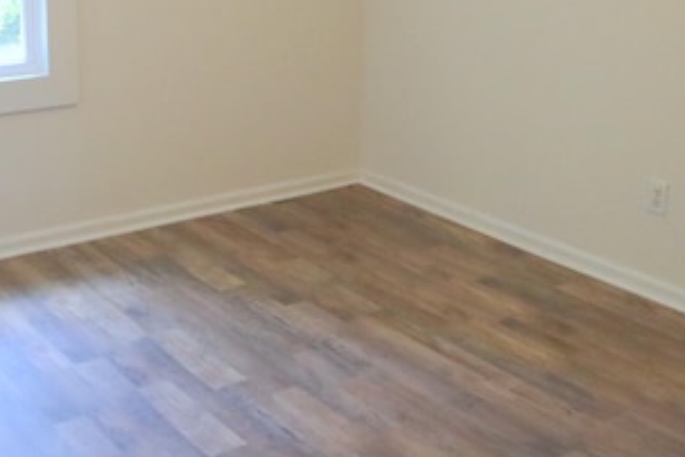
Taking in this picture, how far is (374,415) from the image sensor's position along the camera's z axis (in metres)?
2.89

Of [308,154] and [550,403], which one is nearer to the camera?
[550,403]

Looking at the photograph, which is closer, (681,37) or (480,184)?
(681,37)

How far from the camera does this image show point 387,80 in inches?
182

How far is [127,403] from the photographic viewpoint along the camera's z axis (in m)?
2.86

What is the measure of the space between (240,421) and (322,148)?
83.6 inches

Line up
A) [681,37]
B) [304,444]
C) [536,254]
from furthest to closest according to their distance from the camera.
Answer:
[536,254], [681,37], [304,444]

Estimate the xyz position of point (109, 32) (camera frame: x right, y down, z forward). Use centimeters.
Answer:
(-90, -76, 387)

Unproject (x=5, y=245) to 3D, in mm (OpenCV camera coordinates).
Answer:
(-1277, 65, 3824)

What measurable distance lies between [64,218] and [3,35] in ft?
2.46

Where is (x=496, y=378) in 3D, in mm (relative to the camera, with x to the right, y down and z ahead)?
(452, 442, 3114)

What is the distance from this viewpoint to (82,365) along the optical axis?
306cm

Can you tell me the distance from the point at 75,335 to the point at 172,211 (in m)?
1.11

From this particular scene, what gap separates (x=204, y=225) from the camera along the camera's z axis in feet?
14.0

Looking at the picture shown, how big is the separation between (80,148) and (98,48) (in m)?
0.40

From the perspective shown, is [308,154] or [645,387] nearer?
[645,387]

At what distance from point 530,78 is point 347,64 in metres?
0.99

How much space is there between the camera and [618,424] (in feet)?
9.51

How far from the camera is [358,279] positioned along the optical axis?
3785 millimetres

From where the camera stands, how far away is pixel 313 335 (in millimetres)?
3330

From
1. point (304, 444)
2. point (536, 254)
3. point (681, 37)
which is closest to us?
point (304, 444)

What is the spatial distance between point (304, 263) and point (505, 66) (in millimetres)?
1122

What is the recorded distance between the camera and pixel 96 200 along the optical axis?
159 inches
